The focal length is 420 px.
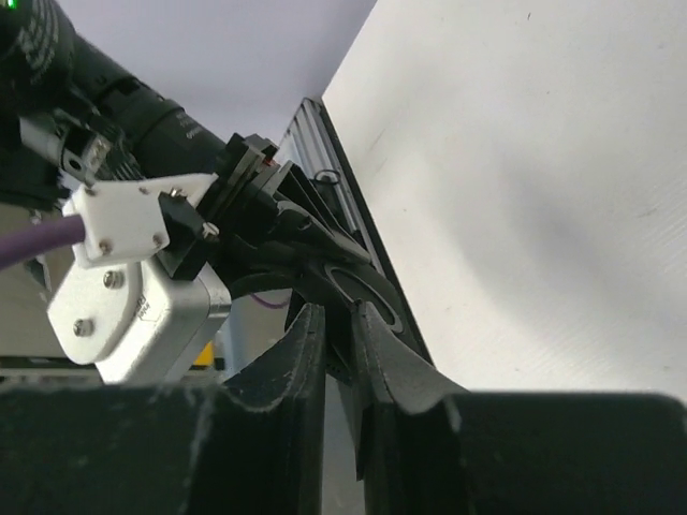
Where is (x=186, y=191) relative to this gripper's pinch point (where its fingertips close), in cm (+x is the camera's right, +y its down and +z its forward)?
(-5.8, -4.4, 0.7)

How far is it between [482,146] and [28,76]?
14.37 inches

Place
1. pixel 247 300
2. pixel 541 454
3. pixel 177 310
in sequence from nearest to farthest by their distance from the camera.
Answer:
pixel 541 454 → pixel 177 310 → pixel 247 300

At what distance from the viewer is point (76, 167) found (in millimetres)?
189

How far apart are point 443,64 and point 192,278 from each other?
0.45 meters

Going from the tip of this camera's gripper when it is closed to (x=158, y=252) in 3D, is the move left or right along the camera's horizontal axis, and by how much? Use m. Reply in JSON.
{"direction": "left", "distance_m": 0.053}

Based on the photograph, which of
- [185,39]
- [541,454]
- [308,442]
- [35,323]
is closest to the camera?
[541,454]

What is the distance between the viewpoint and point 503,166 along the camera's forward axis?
1.262 feet

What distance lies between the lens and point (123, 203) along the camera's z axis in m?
0.11

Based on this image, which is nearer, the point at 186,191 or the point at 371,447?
the point at 371,447

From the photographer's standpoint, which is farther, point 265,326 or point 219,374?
point 219,374

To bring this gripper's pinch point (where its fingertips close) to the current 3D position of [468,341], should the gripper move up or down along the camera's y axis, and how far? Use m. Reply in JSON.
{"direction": "down", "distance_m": 0.057}

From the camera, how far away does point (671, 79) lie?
0.28m

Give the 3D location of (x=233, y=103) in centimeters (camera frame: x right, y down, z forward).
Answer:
(-20.0, -28.2, 74.6)

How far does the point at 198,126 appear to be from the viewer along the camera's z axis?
0.21m

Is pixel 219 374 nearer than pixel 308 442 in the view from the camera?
No

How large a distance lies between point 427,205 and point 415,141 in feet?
0.29

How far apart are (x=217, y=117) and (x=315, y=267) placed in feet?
2.08

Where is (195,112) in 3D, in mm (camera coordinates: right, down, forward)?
(-268, -267, 745)

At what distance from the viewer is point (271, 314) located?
0.75m

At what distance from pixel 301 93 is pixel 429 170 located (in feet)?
1.29

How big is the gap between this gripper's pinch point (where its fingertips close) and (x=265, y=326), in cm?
63.5

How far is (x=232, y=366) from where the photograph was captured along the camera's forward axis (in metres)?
0.86

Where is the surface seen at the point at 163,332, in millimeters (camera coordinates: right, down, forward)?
(-52, 20, 119)

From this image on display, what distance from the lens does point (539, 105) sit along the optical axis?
36.4 centimetres

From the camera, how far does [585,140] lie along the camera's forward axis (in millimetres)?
325

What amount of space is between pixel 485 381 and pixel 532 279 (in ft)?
0.32
